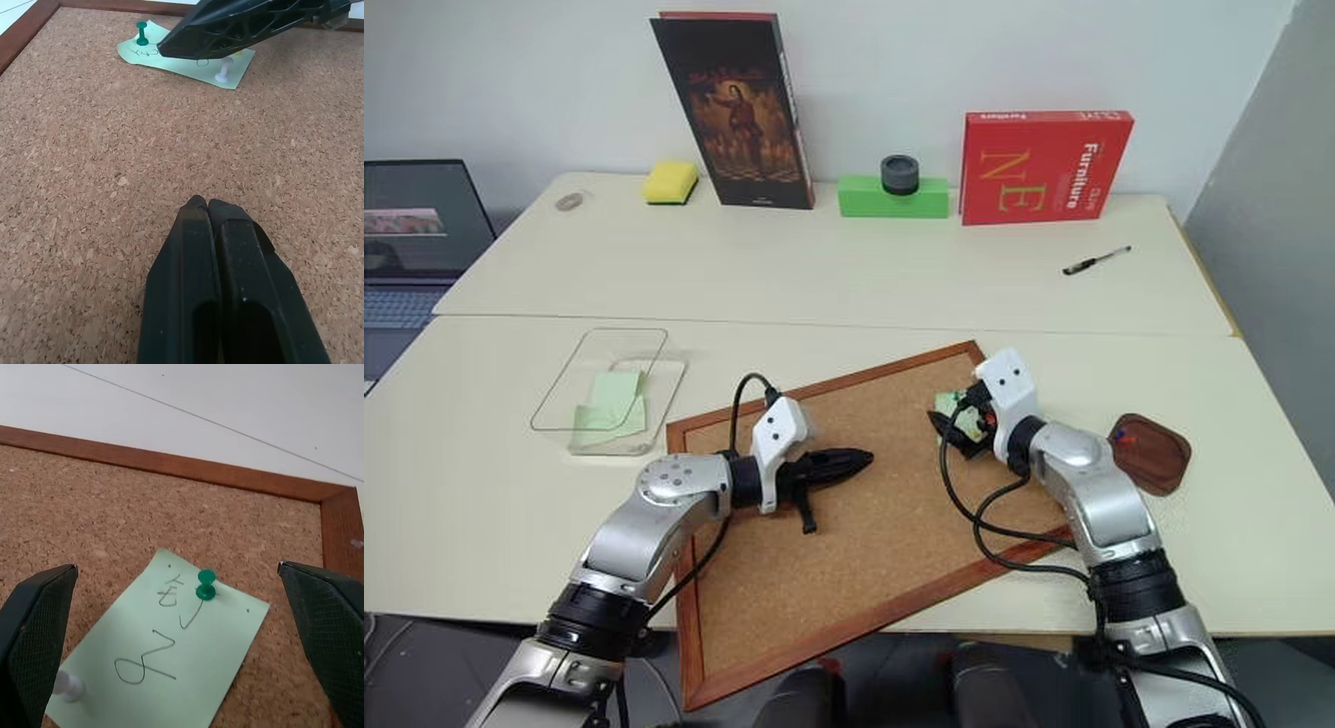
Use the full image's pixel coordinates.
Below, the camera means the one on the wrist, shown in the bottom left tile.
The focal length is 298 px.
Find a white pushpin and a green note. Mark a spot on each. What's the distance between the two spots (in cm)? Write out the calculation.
White pushpin: at (66, 688), depth ≈ 9.3 cm
Green note: at (168, 660), depth ≈ 10.3 cm
Difference across the image ≈ 3.3 cm
Depth difference = 10.3 − 9.3 = 1.0 cm
Total distance = √(difference across the image² + depth difference²) = √(3.3² + 1.0²) = 3.4 cm
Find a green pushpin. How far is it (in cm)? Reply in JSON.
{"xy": [206, 585], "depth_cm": 12.0}
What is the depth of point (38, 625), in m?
0.069
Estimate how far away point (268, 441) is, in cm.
21.8
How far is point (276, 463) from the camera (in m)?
0.200
